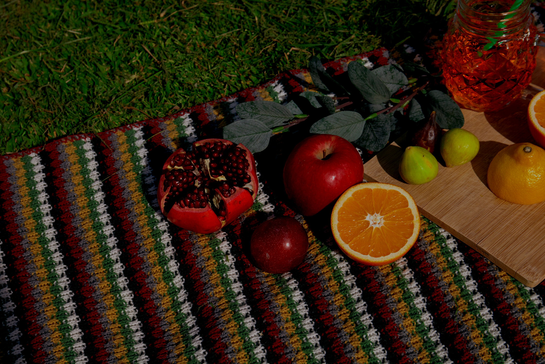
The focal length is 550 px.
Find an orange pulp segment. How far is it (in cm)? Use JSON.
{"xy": [375, 222], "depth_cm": 47.8}
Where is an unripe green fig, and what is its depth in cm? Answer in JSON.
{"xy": [418, 166], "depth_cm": 48.4}
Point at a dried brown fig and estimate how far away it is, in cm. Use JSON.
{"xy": [425, 133], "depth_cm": 50.4}
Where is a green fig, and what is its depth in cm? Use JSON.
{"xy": [458, 146], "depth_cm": 48.9}
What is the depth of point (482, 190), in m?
0.499
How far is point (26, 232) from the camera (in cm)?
55.4
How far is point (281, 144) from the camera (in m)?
0.570
